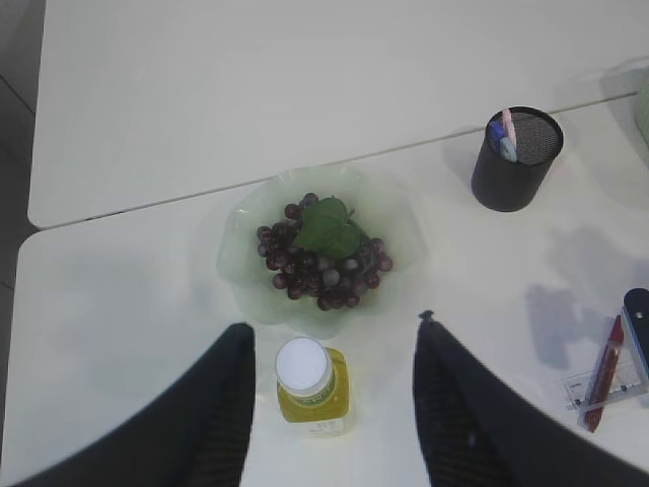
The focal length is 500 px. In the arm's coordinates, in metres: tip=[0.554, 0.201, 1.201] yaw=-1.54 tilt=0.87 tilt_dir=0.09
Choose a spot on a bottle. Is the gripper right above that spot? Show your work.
Bottle: at (311, 386)
Going straight down, the gripper lands at: (360, 468)
Error right in the picture ≈ -0.030 m
Error up in the picture ≈ 0.040 m
Picture right, in the arm's axes = (cos(yaw), sin(yaw)) = (cos(-1.54), sin(-1.54)) = (0.031, -1.000)
Picture up, in the arm's axes = (-sin(yaw), cos(yaw)) = (1.000, 0.031)
Move = error right × picture right + error up × picture up = -0.030 × (0.031, -1.000) + 0.040 × (1.000, 0.031) = (0.039, 0.031) m
Target = tip + move = (0.554, 0.201) + (0.039, 0.031) = (0.593, 0.232) m
Distance to move = √(0.039² + 0.031²) = 0.050 m
Lined up (within 0.02 m)? 0.050 ≥ 0.02, so no
